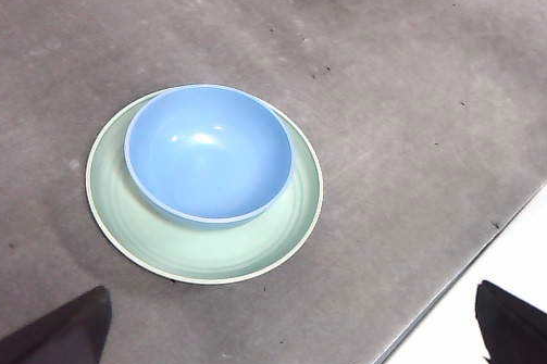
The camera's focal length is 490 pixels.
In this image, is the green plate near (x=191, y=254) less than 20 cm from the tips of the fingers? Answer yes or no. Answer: No.
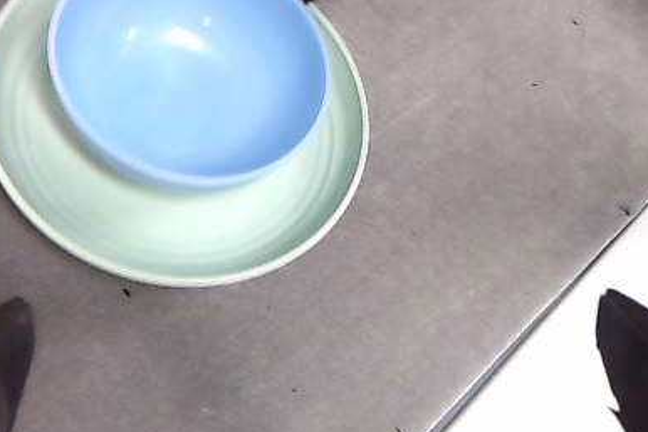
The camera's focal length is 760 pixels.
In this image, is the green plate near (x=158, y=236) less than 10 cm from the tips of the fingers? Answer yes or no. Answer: No.
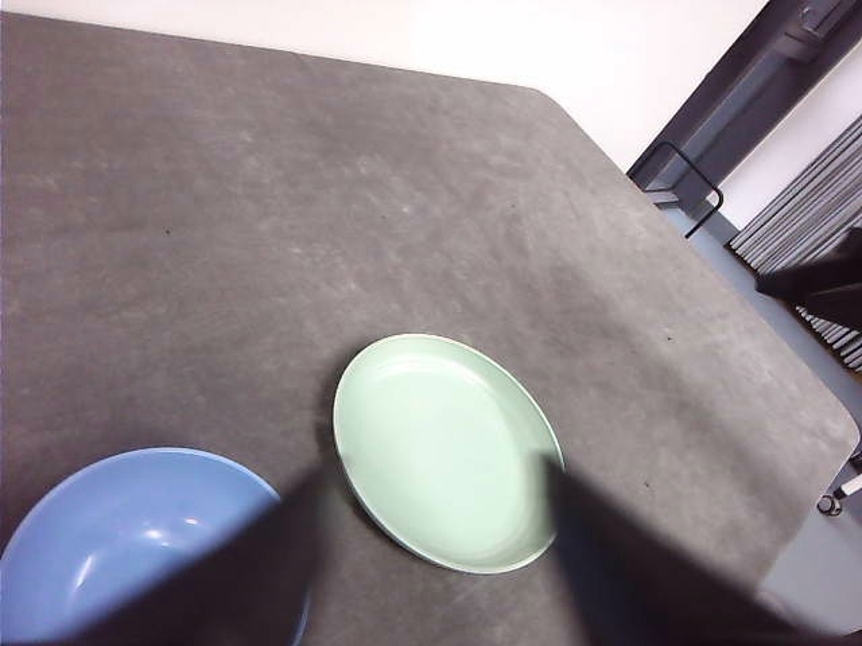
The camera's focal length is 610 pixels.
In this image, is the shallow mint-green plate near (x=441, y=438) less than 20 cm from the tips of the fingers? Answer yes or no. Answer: No.
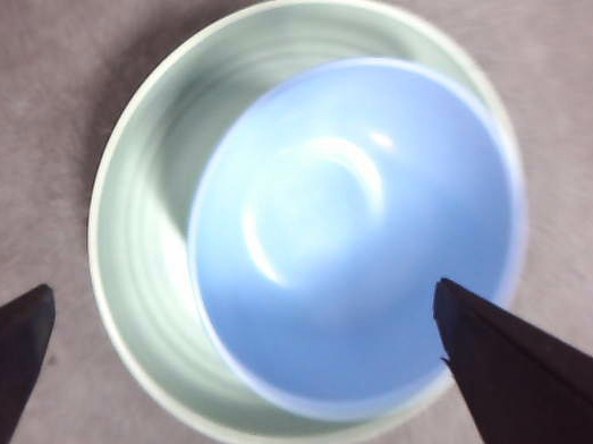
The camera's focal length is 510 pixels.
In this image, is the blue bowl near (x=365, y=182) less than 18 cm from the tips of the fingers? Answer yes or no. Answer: Yes.
